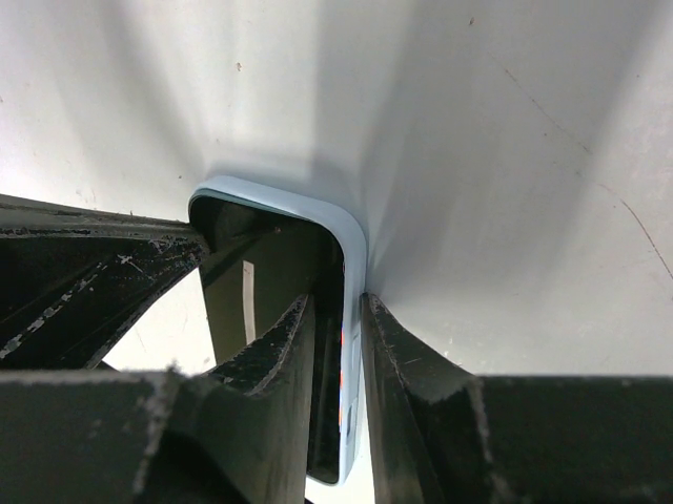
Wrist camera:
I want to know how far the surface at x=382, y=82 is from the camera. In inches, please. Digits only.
4.6
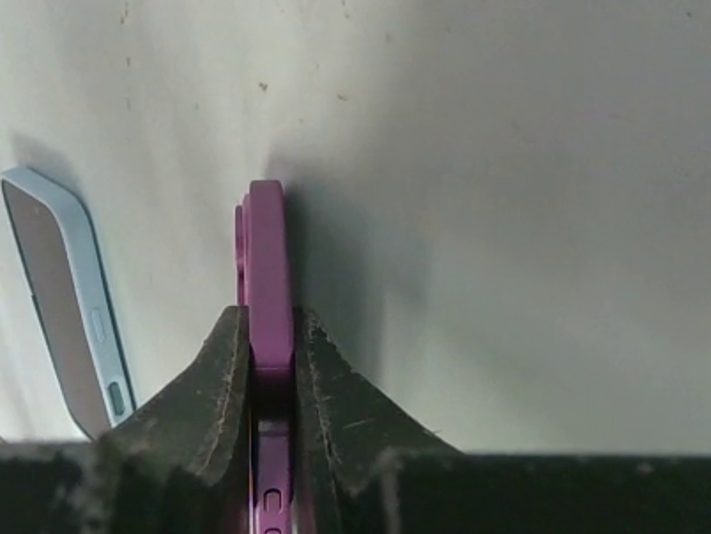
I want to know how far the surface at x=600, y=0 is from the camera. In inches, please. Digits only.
4.2
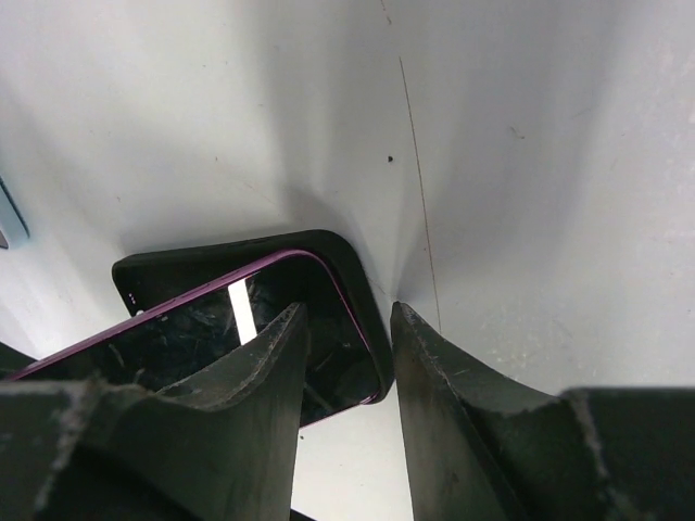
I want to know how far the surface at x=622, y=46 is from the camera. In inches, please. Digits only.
3.5
